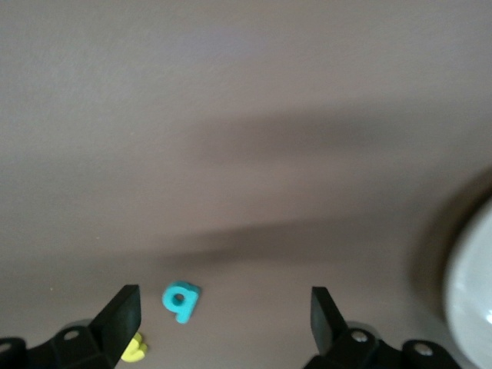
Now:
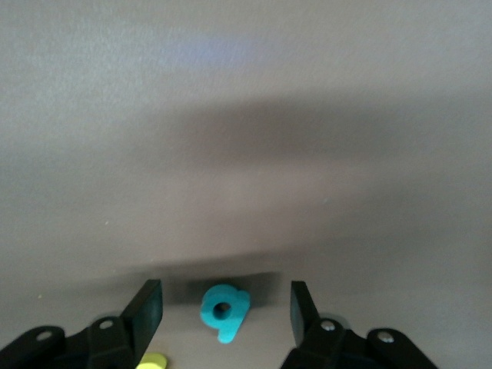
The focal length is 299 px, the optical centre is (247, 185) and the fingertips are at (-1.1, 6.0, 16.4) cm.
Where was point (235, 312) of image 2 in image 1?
[188, 301]
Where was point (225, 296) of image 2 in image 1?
[180, 289]
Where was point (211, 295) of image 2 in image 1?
[171, 288]
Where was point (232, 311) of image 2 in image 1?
[185, 300]
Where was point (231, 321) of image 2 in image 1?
[185, 307]
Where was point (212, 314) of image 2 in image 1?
[171, 301]
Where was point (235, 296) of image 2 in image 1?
[187, 289]
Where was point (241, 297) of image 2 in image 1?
[191, 290]
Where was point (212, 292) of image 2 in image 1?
[172, 286]
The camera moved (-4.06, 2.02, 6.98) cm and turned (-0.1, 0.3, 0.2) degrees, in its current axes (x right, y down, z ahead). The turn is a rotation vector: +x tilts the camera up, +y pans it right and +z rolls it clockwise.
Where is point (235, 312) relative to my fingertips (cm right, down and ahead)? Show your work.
Match in image 1: (188, 301)
Lens distortion: small
With the camera's turn undone = (188, 301) rotated by (0.1, -0.3, -0.2) degrees = (187, 301)
Shift in x = 187 - 235 = -48 px
Pixels from centre = 187 - 247 = -60 px
Depth = (focal length × move right - pixels from centre × move ahead) / shift = (299 × (-4.06) - (-60) × 6.98) / (-48) = (-1213.94 - (-418.8)) / (-48) = -795.14 / (-48) = 16.6 cm
Right of the camera = (x - centre x) × depth / focal length = (235 - 247) × 16.6 / 299 = -0.7 cm
Down from the camera = (y - centre y) × depth / focal length = (312 - 185) × 16.6 / 299 = 7.1 cm
Offset = (right, down, depth) - fingertips = (-0.7, 7.1, 16.6) - (-1.1, 6.0, 16.4) = (0.4, 1.1, 0.2) cm
If I closed now, would that point be between the fingertips? maybe
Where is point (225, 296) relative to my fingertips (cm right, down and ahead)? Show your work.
Match in image 1: (180, 289)
Lens distortion: small
With the camera's turn undone = (180, 289) rotated by (0.1, -0.3, -0.2) degrees = (179, 289)
Shift in x = 179 - 225 = -46 px
Pixels from centre = 179 - 247 = -68 px
Depth = (focal length × move right - pixels from centre × move ahead) / shift = (299 × (-4.06) - (-68) × 6.98) / (-46) = (-1213.94 - (-474.64)) / (-46) = -739.3 / (-46) = 16.1 cm
Right of the camera = (x - centre x) × depth / focal length = (225 - 247) × 16.1 / 299 = -1.2 cm
Down from the camera = (y - centre y) × depth / focal length = (296 - 185) × 16.1 / 299 = 6.0 cm
Offset = (right, down, depth) - fingertips = (-1.2, 6.0, 16.1) - (-1.1, 6.0, 16.4) = (-0.1, 0.0, -0.3) cm
If I closed now, would that point be between the fingertips? yes
